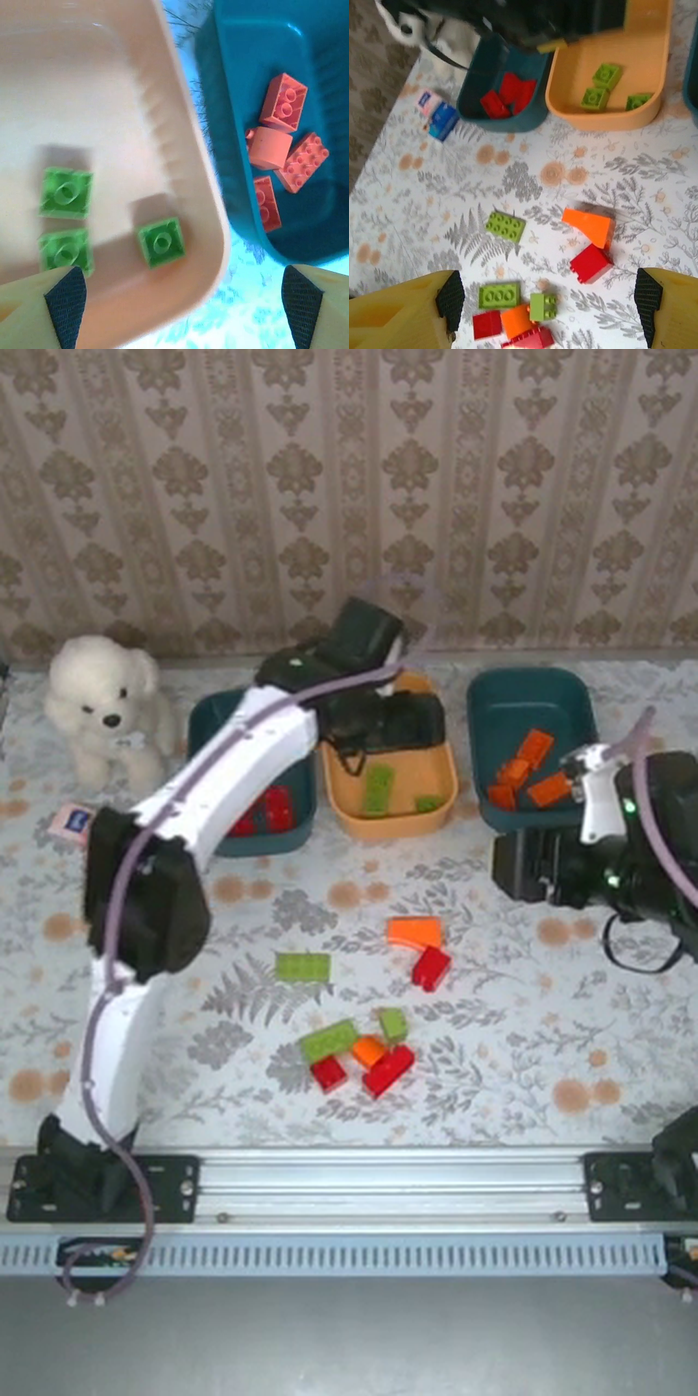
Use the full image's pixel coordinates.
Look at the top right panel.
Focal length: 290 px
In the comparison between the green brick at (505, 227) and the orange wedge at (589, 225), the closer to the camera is the orange wedge.
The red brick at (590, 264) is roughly 4.3 centimetres across.
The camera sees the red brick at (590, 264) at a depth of 34.0 centimetres.
